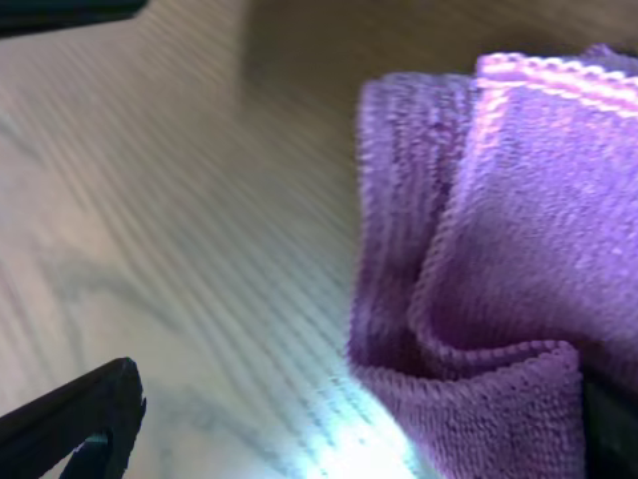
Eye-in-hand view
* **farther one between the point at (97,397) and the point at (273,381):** the point at (273,381)
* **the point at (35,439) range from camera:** 6.8 cm
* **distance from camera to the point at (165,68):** 20.6 cm
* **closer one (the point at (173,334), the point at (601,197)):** the point at (601,197)
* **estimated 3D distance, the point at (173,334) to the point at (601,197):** 16.5 cm
